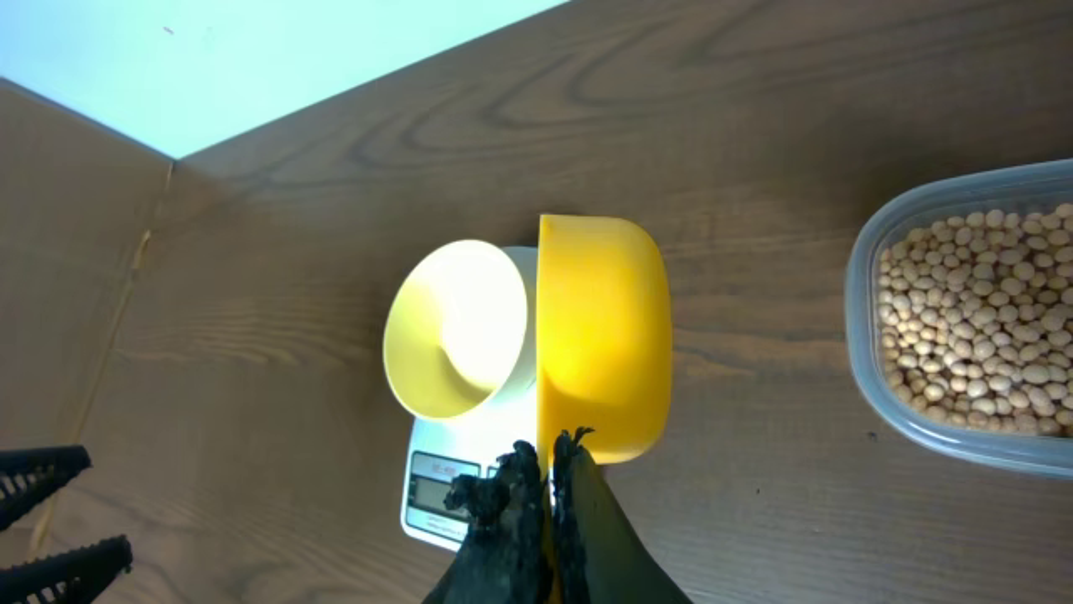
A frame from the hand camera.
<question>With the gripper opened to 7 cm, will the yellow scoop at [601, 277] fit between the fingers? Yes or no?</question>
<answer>yes</answer>
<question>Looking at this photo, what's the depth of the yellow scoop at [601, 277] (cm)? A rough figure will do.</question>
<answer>11 cm</answer>
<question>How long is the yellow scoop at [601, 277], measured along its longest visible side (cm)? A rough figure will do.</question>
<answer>5 cm</answer>
